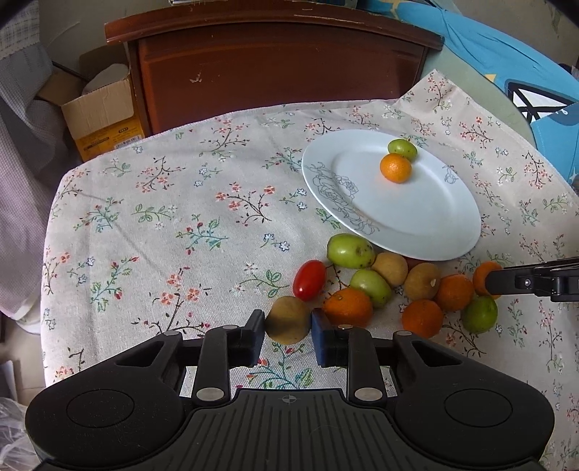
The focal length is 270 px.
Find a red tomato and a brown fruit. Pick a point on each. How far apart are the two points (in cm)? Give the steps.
Red tomato: pixel (309, 279), depth ≈ 18.3 cm
Brown fruit: pixel (287, 324), depth ≈ 14.2 cm
Gap in the image plane ≈ 2.5 cm
Depth gap = 18.3 − 14.2 = 4.1 cm
Total distance = √(gap in the image plane² + depth gap²) = √(2.5² + 4.1²) = 4.8 cm
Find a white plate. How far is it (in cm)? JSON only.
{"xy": [427, 221], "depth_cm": 24.4}
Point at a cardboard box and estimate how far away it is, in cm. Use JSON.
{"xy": [101, 116], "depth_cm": 31.7}
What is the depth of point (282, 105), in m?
0.339
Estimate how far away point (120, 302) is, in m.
0.171
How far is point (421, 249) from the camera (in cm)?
20.9
